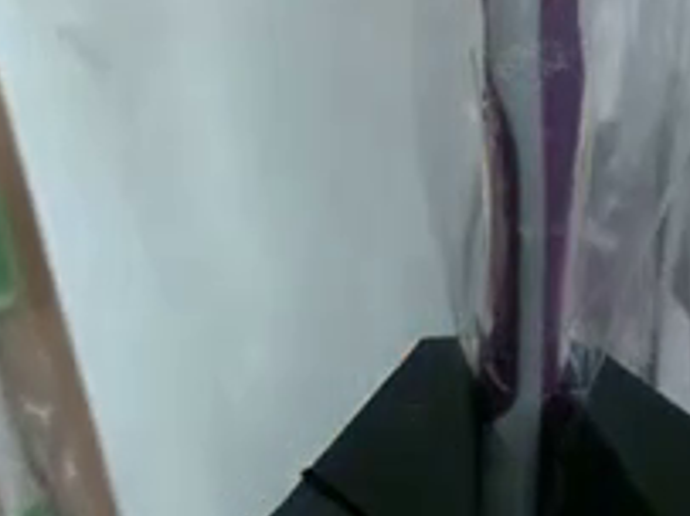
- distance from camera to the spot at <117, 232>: 20.5 cm
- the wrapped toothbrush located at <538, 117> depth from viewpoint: 8.9 cm
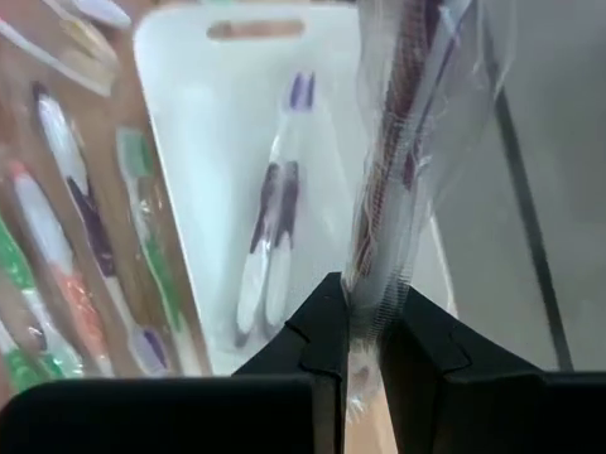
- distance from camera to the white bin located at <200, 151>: 26.5 cm
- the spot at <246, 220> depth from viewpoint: 26.9 cm
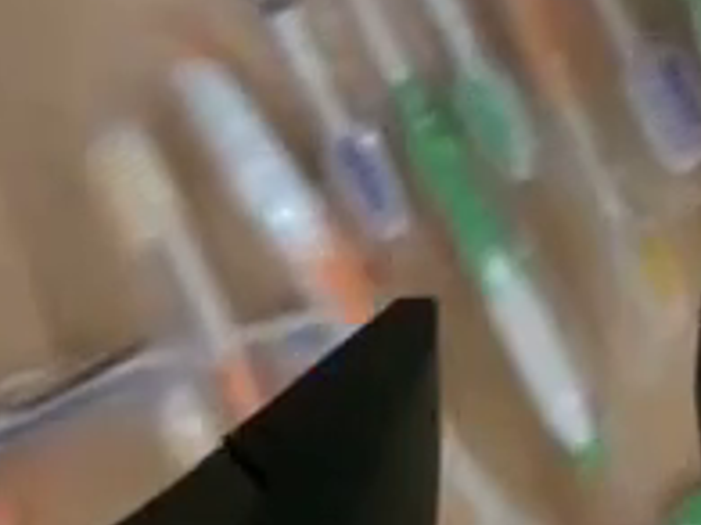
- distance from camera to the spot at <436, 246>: 31.2 cm
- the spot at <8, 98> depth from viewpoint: 31.9 cm
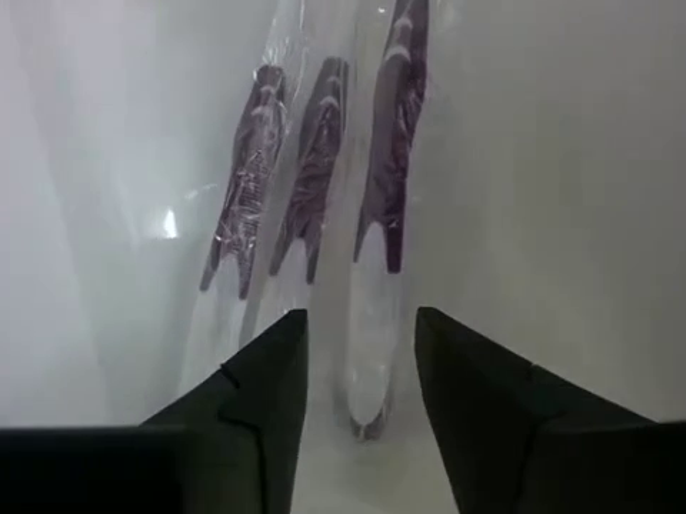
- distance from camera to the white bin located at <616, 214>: 14.2 cm
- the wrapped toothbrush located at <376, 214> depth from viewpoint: 12.2 cm
